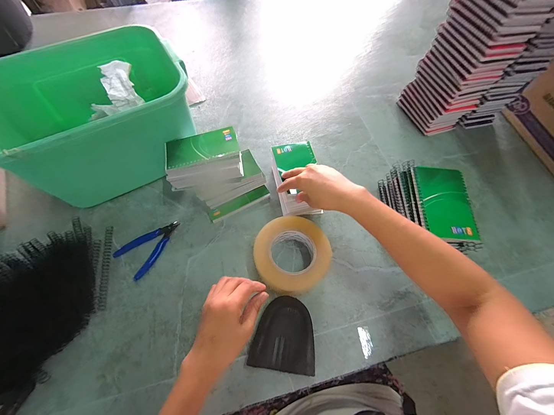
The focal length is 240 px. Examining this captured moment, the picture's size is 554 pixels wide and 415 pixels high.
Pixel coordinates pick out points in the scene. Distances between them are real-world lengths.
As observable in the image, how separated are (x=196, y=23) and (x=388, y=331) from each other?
3.554 ft

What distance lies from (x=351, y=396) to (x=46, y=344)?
53.6 centimetres

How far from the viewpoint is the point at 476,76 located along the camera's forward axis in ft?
1.56

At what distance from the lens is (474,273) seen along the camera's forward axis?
0.29 meters

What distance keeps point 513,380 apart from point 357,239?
0.28 metres

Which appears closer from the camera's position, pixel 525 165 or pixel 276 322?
pixel 276 322

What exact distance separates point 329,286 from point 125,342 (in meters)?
0.36

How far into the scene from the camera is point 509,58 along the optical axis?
0.47 meters

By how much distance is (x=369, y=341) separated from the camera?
406 mm

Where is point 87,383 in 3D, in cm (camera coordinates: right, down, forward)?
(-29.7, 27.7, 38.0)

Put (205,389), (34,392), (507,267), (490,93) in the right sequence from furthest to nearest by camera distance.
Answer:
(490,93), (507,267), (34,392), (205,389)

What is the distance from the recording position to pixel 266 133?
0.61 metres

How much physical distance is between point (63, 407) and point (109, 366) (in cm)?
8.0

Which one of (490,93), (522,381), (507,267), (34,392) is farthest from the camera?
(490,93)

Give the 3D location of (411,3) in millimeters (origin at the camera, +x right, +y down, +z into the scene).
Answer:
(515, -779, 924)

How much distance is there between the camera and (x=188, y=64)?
2.405 feet

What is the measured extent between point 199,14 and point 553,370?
1.21 metres

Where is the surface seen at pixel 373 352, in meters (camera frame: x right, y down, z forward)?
(0.159, 0.239, 0.399)

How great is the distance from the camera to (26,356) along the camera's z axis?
37.7cm

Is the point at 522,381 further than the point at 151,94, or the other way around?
the point at 151,94

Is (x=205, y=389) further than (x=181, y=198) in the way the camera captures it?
No

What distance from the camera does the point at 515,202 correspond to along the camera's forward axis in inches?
20.83

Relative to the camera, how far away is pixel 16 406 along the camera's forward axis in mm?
362
